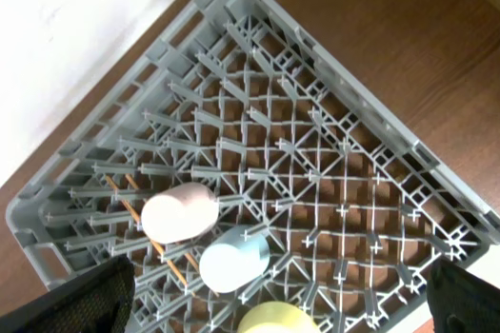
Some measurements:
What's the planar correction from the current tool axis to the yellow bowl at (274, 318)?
Left: 1 cm, down: 25 cm.
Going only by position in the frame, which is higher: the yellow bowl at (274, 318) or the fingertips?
The fingertips.
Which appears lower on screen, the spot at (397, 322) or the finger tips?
The spot at (397, 322).
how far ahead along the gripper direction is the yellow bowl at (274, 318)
Roughly 18 cm.
